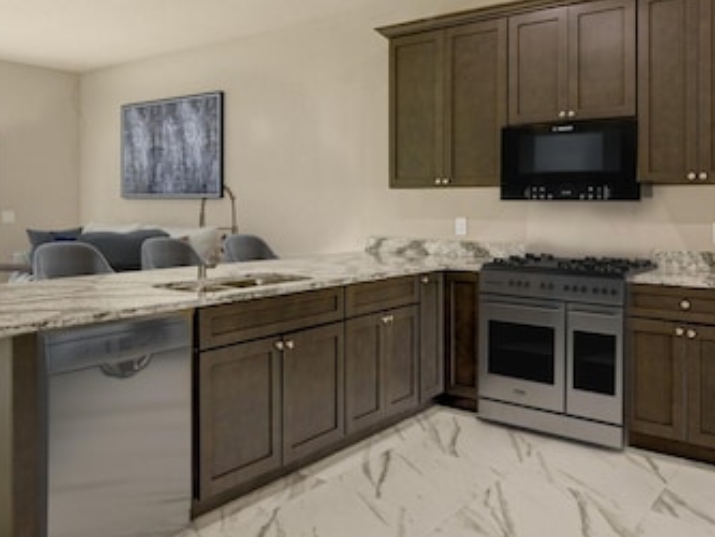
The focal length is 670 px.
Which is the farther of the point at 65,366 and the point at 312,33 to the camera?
the point at 312,33

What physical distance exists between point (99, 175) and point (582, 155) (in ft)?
18.0

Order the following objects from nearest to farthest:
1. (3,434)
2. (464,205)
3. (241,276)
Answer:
1. (3,434)
2. (241,276)
3. (464,205)

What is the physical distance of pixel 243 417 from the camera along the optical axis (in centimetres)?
280

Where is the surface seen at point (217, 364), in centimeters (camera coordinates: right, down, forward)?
(-55, 37, 266)

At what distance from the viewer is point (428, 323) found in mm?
3962

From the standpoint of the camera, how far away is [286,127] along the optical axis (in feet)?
18.0

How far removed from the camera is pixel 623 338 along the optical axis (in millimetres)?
3400

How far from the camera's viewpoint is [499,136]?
4.06m

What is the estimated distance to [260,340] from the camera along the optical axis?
2.84 m

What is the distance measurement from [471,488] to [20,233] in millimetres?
5832

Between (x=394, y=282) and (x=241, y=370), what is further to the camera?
(x=394, y=282)

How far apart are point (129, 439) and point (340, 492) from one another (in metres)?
1.02

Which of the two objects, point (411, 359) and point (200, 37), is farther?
point (200, 37)

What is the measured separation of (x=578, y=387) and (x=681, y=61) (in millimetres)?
1789

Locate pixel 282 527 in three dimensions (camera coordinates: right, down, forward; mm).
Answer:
(-292, 991, 2676)

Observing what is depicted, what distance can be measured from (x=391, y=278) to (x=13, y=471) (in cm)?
205

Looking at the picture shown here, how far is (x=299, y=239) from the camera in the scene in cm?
552

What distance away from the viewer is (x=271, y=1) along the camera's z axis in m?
4.76

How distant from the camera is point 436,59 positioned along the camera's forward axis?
14.0 ft

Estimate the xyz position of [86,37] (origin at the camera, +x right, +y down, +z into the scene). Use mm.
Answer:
(-2447, -2092, 5855)

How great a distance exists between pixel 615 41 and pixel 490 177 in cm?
104

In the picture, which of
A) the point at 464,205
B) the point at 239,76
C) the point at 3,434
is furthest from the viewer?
the point at 239,76
